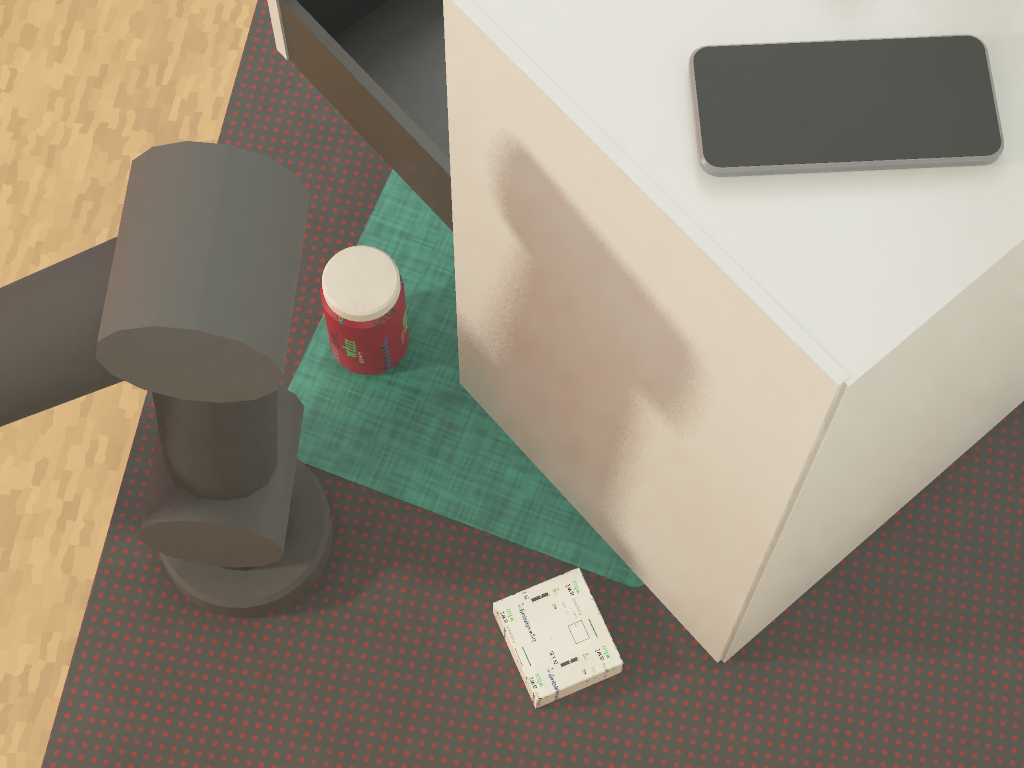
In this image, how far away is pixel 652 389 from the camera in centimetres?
114.8

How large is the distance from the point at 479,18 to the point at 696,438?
296 mm

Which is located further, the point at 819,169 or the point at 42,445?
the point at 42,445

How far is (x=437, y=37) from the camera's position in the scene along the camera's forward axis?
1375 mm

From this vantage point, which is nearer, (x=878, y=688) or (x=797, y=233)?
(x=797, y=233)

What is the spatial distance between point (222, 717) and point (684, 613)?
1.165ft

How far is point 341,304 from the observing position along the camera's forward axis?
141.0 centimetres

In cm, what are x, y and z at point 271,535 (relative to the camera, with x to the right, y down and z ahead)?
(-16.4, 10.4, 128.3)

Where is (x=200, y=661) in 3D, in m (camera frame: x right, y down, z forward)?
(-0.236, 0.210, 1.423)

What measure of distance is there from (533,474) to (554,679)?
0.17 m

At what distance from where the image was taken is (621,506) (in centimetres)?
136.4

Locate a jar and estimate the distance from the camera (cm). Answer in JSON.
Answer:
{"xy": [365, 310], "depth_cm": 140.8}

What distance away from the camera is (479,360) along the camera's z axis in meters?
1.42

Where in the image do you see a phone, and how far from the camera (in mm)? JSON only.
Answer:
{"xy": [844, 105], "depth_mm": 976}

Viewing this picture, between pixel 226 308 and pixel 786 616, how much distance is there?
62.8 cm

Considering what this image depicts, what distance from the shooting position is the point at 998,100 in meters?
0.99

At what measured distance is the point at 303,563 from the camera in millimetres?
1417

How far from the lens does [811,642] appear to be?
1.43m

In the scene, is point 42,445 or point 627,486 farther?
point 42,445
